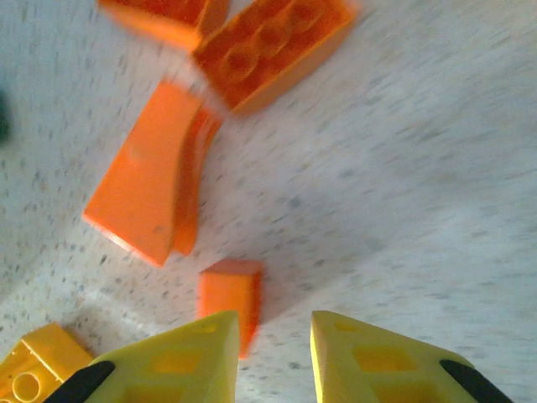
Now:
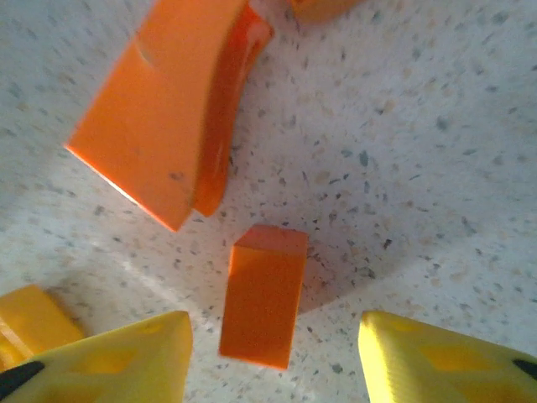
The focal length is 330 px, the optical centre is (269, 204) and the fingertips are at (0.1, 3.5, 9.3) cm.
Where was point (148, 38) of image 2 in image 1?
[135, 138]
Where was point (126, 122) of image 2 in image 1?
[123, 194]
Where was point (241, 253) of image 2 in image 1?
[213, 279]
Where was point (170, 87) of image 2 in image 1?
[152, 168]
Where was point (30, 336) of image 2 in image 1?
[55, 362]
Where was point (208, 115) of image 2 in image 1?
[179, 183]
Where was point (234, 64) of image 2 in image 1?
[195, 148]
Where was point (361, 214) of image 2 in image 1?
[298, 243]
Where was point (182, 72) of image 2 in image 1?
[158, 160]
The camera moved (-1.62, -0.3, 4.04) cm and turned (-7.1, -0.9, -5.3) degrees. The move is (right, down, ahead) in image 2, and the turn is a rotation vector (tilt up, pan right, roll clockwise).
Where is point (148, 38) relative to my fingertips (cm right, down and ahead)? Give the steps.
Match in image 1: (135, 138)
Lens distortion: small
Without the rotation = (135, 138) rotated by (7.1, 0.9, 5.3) degrees = (145, 82)
Disparity in y = 82 - 38 = 44 px
Pixels from centre = 82 - 204 = -122 px
Depth = (focal length · move down - pixels from centre · move ahead) / disparity = (330 · (-0.3) - (-122) · 4.04) / 44 = (-99 - (-492.88)) / 44 = 393.88 / 44 = 9.0 cm
Right of the camera = (x - centre x) · depth / focal length = (148 - 269) · 9.0 / 330 = -3.3 cm
Down from the camera = (y - centre y) · depth / focal length = (38 - 204) · 9.0 / 330 = -4.5 cm
Offset = (right, down, depth) - fingertips = (-3.3, -4.5, 9.0) - (0.1, 3.5, 9.3) = (-3.4, -8.0, -0.3) cm
Between the fingers? no
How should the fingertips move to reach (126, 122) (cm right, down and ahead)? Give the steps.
Match in image 1: (123, 194)
Lens distortion: small
Without the rotation = (123, 194) rotated by (7.1, 0.9, 5.3) degrees = (131, 140)
Disparity in y = 140 - 122 = 18 px
Pixels from centre = 140 - 204 = -64 px
Depth = (focal length · move down - pixels from centre · move ahead) / disparity = (330 · (-0.3) - (-64) · 4.04) / 18 = (-99 - (-258.56)) / 18 = 159.56 / 18 = 8.9 cm
Right of the camera = (x - centre x) · depth / focal length = (126 - 269) · 8.9 / 330 = -3.9 cm
Down from the camera = (y - centre y) · depth / focal length = (122 - 204) · 8.9 / 330 = -2.2 cm
Offset = (right, down, depth) - fingertips = (-3.9, -2.2, 8.9) - (0.1, 3.5, 9.3) = (-4.0, -5.7, -0.4) cm
Between the fingers? no
